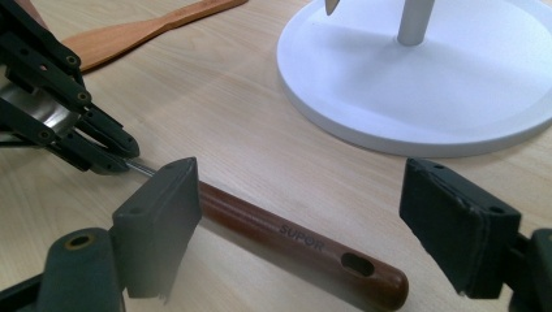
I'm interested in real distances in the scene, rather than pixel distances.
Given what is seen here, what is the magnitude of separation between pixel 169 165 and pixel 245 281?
0.255 ft

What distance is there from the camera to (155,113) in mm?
222

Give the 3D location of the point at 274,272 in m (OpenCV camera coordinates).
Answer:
(0.000, 0.057, 0.139)

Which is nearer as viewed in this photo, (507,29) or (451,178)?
(451,178)

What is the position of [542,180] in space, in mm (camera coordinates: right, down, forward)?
(138, 12, 145)

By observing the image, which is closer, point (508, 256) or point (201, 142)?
point (508, 256)

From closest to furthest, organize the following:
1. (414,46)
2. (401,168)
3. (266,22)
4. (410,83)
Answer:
(401,168) < (410,83) < (414,46) < (266,22)

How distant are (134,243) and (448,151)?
0.527ft

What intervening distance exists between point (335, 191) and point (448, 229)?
0.283ft

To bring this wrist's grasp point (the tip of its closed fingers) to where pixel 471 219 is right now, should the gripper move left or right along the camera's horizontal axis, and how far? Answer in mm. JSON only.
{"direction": "right", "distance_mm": 37}

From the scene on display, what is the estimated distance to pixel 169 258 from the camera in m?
0.072

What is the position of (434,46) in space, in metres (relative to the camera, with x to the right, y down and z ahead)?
(0.115, -0.080, 0.203)

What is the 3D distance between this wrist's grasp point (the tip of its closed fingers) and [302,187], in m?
0.053

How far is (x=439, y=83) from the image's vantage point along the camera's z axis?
0.594ft

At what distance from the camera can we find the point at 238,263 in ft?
0.473

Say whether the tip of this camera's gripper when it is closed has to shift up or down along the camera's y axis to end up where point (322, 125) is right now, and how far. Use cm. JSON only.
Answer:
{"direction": "up", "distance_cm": 2.9}

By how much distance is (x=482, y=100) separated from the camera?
0.550 ft

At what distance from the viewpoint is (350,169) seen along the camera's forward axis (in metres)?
0.166

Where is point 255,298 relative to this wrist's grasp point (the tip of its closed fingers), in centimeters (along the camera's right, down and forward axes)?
(-1.8, 5.9, 2.1)

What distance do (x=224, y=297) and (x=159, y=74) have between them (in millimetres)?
199

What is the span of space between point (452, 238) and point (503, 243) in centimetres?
1.1

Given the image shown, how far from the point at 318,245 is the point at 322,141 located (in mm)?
88

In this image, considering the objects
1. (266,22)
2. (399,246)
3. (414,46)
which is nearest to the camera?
(399,246)

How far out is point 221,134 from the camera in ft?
0.650

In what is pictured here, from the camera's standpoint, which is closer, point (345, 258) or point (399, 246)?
point (345, 258)

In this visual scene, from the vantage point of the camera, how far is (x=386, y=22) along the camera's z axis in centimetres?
22.9

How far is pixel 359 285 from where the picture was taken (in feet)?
0.309
